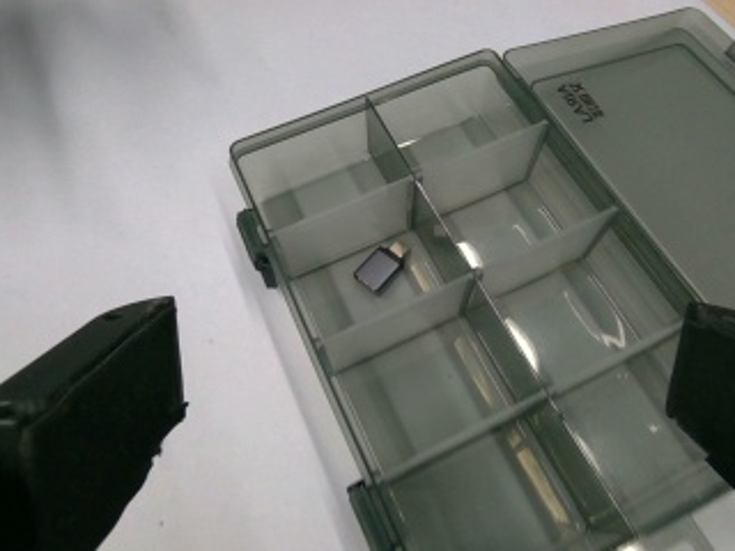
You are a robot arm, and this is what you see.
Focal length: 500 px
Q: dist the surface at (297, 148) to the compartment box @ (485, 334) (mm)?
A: 117 millimetres
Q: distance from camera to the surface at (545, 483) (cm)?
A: 18.8 centimetres
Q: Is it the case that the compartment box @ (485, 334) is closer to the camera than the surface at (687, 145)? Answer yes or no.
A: yes
